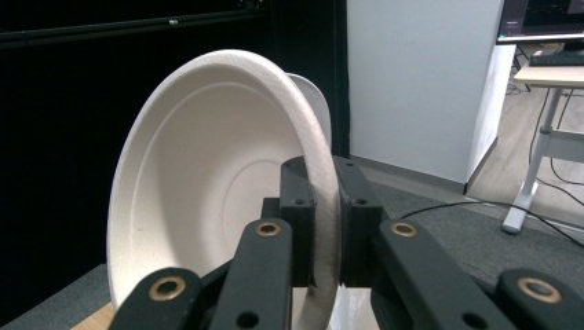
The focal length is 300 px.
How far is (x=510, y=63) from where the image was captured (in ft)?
5.99

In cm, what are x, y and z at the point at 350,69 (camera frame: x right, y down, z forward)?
(35.6, -57.5, 180.3)

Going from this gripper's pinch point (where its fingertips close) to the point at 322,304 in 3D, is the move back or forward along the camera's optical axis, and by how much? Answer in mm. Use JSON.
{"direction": "back", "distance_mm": 30}

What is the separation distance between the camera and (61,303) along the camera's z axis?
3.720 ft

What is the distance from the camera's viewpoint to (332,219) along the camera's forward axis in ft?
0.27

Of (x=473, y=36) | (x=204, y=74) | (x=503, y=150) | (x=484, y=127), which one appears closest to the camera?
(x=204, y=74)

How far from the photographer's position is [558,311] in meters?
0.05

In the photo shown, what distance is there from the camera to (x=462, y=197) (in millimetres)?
1659

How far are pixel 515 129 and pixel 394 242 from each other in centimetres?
285.2

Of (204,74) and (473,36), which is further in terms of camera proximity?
(473,36)

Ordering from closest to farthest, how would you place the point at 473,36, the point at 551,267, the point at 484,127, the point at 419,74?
the point at 551,267
the point at 473,36
the point at 419,74
the point at 484,127

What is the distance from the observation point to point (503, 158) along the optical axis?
6.441ft

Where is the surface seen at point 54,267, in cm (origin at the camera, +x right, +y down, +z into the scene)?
(-88.0, 38.3, 110.3)

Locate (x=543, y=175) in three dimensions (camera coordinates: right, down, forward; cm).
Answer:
(148.9, 6.3, 175.5)

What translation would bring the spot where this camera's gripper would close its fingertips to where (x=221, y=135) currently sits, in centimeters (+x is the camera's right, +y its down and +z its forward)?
(-5.4, -2.5, 7.9)

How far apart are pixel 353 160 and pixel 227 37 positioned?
45.06 inches

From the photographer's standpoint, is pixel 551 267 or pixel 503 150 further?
pixel 503 150

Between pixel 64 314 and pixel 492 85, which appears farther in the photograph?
pixel 492 85

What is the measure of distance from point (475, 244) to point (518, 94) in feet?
8.00

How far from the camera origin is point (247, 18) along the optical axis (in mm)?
1382

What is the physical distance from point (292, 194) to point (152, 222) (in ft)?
0.47

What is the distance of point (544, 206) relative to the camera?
5.006ft

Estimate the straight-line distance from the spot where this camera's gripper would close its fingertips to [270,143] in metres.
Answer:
0.07

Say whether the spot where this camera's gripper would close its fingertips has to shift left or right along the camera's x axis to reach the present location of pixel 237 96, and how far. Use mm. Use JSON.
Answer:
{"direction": "left", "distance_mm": 39}

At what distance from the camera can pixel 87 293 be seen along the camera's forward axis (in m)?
1.16

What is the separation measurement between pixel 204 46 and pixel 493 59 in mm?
1364

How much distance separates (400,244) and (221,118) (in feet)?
0.47
